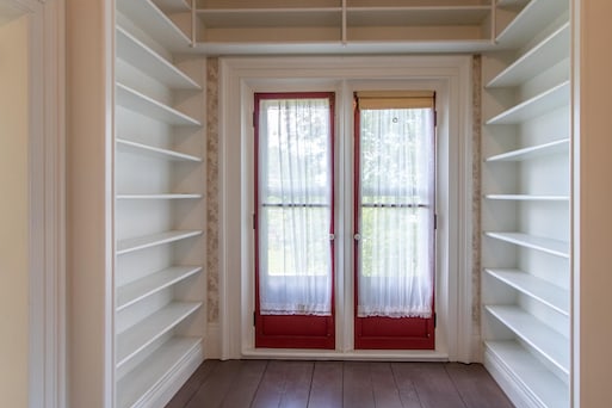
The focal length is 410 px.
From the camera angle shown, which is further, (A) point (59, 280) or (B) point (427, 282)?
(B) point (427, 282)

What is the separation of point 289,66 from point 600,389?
2.68 meters

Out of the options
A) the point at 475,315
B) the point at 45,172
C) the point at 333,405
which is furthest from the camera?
the point at 475,315

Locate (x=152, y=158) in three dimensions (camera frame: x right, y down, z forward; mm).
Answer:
(-1051, -313, 2809)

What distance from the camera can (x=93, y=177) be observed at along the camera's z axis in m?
1.76

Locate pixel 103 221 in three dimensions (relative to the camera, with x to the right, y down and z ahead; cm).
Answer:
(-87, 7, 176)

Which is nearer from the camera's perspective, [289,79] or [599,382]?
[599,382]

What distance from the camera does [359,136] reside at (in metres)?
3.24

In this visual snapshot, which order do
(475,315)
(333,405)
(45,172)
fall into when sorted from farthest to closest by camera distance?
(475,315), (333,405), (45,172)

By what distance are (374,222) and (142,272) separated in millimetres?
1715

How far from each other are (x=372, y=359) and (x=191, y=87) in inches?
98.0

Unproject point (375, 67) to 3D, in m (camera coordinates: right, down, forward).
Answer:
(0.52, -1.03, 3.13)

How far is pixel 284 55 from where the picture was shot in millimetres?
3137

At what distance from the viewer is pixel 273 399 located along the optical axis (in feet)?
8.49

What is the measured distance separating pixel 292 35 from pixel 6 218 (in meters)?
2.29

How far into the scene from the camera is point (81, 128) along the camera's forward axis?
1759 mm

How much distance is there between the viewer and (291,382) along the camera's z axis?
2.82 m

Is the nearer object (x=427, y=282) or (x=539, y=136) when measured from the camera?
(x=539, y=136)

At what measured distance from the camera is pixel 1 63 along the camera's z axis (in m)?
1.63

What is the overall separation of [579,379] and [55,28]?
2.63 metres

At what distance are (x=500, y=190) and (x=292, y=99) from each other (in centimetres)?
173

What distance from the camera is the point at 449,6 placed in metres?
2.88

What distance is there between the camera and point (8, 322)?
1.64 meters
